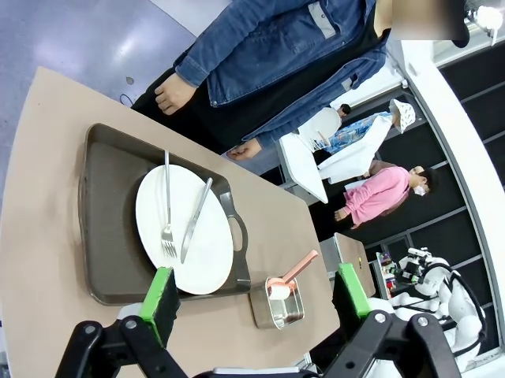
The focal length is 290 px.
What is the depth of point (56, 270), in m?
0.296
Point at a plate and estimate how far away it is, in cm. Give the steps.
Position in the image: (213, 259)
Edges: (159, 166), (209, 293)
Size in the image = √((209 - 159)² + (293 - 166)²) = 136 px
True size ≈ 25.1 cm
Depth = focal length · true size / size in the image = 290 · 25.1 / 136 = 53.5 cm
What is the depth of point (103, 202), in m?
0.401
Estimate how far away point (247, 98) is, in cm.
71.3
